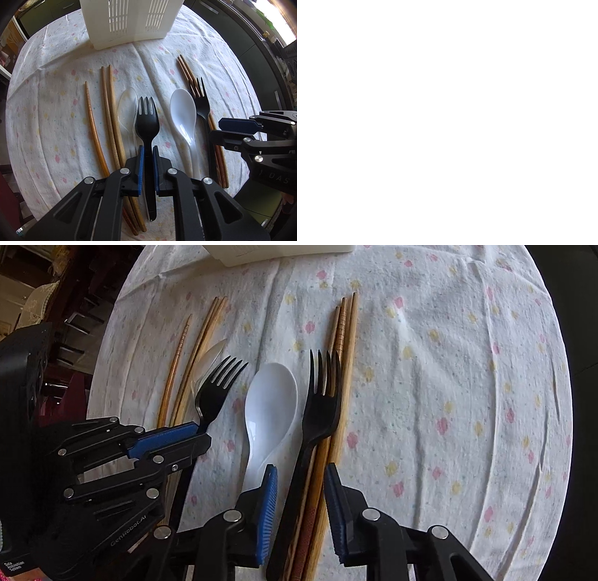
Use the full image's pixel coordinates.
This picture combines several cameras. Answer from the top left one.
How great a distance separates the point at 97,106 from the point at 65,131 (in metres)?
0.05

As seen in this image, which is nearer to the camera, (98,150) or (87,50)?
(98,150)

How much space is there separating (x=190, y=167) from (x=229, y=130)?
0.07m

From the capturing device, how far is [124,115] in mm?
133

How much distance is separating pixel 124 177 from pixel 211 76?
7.84 inches

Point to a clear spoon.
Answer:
(128,105)

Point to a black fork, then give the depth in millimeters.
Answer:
(147, 124), 125 millimeters

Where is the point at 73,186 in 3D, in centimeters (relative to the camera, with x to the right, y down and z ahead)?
(-9.3, 8.3, 10.5)

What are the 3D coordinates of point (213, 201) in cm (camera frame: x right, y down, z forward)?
(3.8, 4.7, 4.6)

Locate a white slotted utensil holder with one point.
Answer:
[129, 20]

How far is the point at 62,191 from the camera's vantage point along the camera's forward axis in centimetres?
10.0

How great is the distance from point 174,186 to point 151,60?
159 millimetres

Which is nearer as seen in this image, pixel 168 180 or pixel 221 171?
pixel 168 180

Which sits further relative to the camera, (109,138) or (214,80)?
(214,80)

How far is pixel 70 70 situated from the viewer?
0.427 feet

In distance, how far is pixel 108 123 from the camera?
12.7cm

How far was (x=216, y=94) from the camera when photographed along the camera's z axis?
0.16 metres

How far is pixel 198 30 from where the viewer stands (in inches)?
7.76

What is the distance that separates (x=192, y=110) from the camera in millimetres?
138

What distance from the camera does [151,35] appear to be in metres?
0.15
